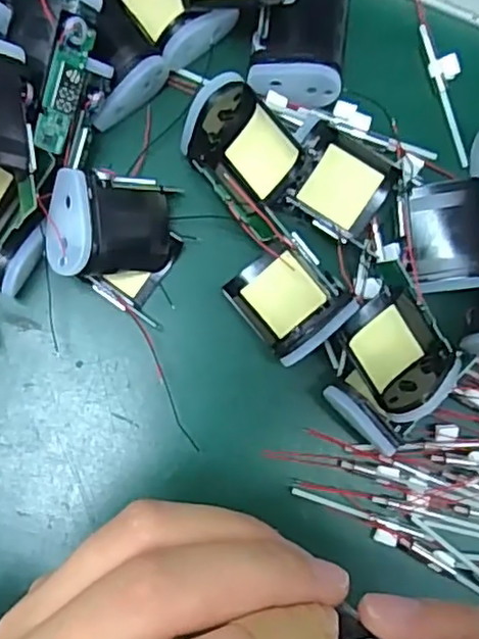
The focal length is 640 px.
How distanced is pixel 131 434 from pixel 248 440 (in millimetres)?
48

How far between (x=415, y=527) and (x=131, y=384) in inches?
5.02

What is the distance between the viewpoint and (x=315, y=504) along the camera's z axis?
0.257 meters

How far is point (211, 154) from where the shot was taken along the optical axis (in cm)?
25.9

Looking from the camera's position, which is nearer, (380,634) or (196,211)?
(380,634)

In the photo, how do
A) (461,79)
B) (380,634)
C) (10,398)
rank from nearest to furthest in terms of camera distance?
1. (380,634)
2. (10,398)
3. (461,79)

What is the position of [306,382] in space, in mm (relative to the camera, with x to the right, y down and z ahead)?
(27, 26, 265)

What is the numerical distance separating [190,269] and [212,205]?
2.8 cm

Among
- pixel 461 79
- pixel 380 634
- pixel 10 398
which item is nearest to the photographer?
pixel 380 634

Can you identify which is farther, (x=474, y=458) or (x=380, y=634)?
(x=474, y=458)

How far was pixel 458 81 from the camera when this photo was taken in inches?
11.15

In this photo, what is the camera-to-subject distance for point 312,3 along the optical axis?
269 millimetres

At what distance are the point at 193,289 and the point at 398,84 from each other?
12.1 cm

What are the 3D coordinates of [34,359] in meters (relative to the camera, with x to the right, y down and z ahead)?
(-0.082, 0.016, 0.252)

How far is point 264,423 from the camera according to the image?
0.860 ft

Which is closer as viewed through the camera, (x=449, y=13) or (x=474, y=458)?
(x=474, y=458)

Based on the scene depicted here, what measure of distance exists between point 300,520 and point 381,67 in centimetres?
19.0

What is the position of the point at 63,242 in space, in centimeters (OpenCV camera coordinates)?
(-6.2, -2.7, 22.8)

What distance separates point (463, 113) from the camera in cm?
28.3

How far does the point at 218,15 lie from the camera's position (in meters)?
0.265

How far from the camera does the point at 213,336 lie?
0.264 metres

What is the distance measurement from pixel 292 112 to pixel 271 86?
0.013 m

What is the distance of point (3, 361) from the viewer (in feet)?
0.819
